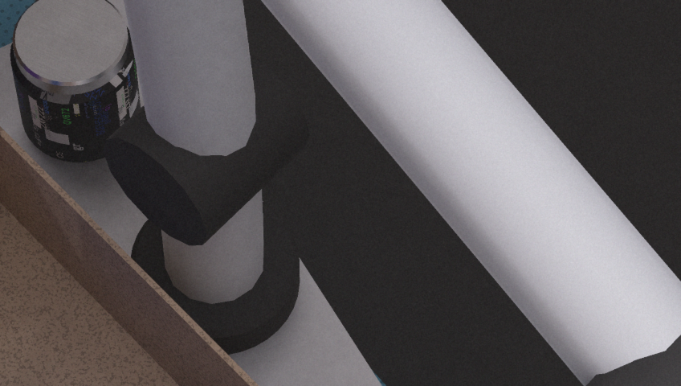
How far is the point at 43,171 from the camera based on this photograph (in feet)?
5.346

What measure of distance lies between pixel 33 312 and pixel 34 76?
0.544 feet

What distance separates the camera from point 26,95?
1.713 metres

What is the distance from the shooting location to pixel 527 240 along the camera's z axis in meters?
1.177

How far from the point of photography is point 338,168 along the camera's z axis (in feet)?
8.171

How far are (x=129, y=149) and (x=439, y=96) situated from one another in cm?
37.8

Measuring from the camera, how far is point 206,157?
1.511 meters

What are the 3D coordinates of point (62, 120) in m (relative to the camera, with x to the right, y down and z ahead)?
(-0.197, -0.051, 1.717)

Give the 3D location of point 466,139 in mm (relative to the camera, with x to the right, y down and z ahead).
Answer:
(61, -26, 1186)

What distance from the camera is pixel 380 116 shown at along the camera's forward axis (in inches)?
47.44

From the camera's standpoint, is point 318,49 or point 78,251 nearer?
point 318,49

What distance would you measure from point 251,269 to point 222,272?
2.8 cm

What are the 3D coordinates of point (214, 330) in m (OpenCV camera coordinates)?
(-0.087, 0.095, 1.666)

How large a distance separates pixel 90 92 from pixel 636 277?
0.625 m

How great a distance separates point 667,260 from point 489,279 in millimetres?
181

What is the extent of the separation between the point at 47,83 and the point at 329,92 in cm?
87.3

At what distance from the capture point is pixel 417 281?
242.5cm

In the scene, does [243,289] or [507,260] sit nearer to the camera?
[507,260]

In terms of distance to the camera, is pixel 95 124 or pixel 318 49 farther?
pixel 95 124

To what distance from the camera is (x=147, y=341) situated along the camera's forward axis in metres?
1.674

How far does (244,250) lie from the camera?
163.0 cm
